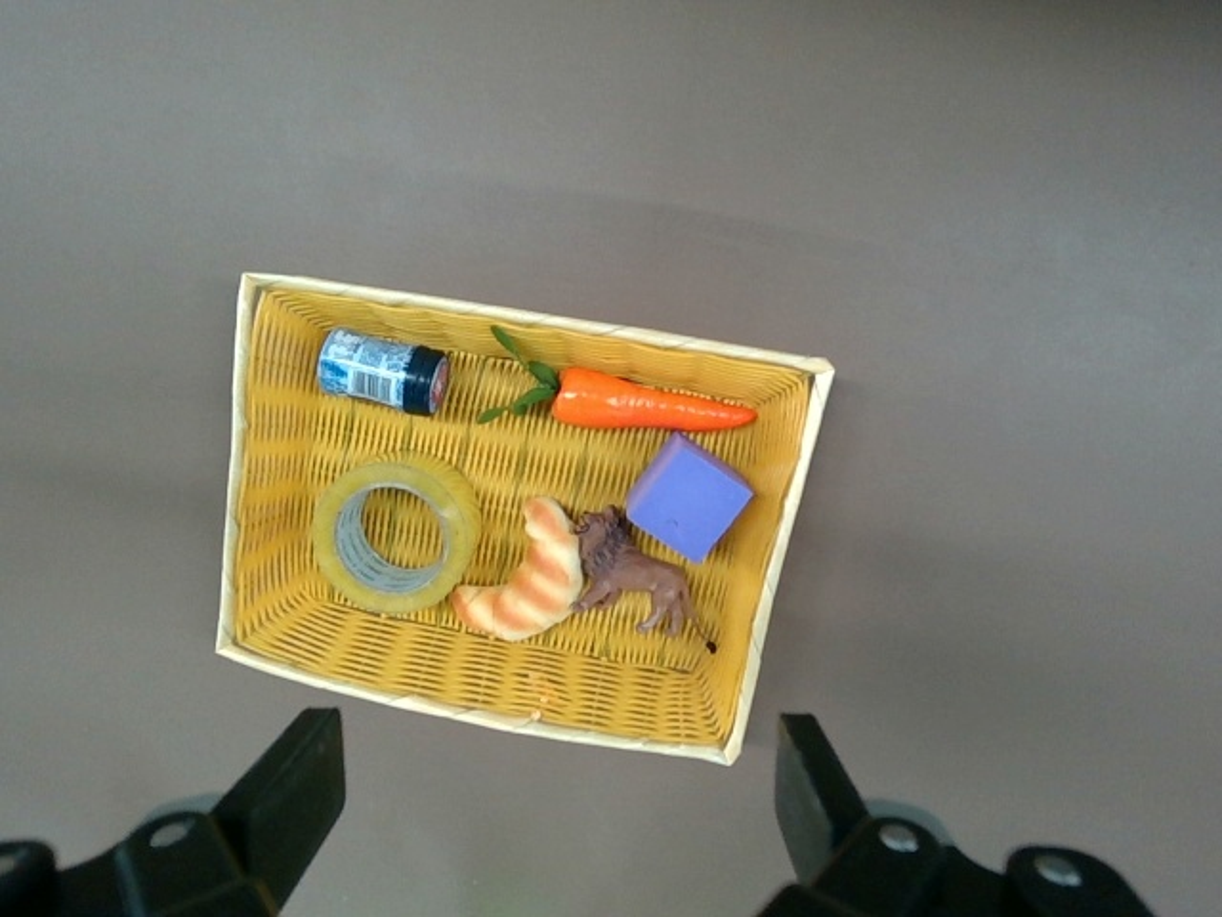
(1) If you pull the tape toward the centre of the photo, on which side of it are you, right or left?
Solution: right
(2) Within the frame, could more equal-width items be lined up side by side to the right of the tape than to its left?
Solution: yes
